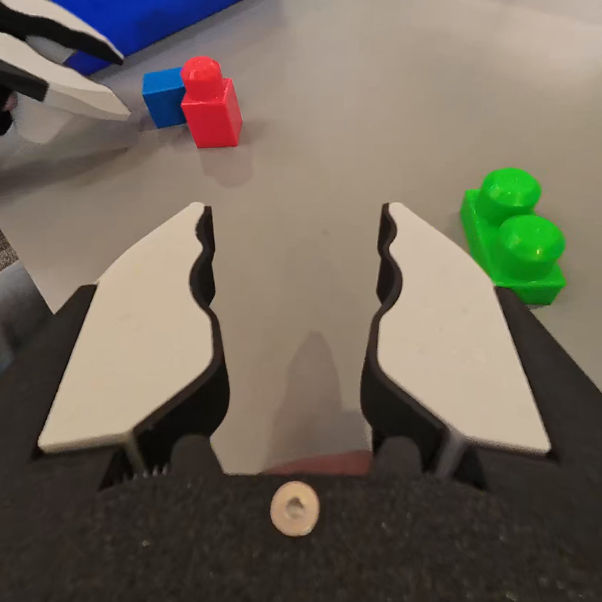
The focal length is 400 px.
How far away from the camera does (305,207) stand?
0.245 meters

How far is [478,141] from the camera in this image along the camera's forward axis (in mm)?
258

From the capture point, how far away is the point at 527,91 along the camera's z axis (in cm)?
27.9

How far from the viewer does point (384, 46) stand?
1.083 feet

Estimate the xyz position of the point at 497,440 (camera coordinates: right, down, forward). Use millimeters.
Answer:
(30, 20, 65)

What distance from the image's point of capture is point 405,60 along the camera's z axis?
0.316 m

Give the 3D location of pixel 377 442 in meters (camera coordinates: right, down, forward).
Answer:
(0.032, 0.056, 0.177)

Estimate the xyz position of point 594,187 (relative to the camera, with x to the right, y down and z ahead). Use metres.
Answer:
(0.177, -0.070, 0.229)

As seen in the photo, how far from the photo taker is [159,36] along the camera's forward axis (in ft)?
1.227

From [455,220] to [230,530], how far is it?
21.6 centimetres

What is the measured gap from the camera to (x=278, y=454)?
0.180 m

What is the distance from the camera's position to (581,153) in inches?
9.57

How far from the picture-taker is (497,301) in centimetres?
8.8
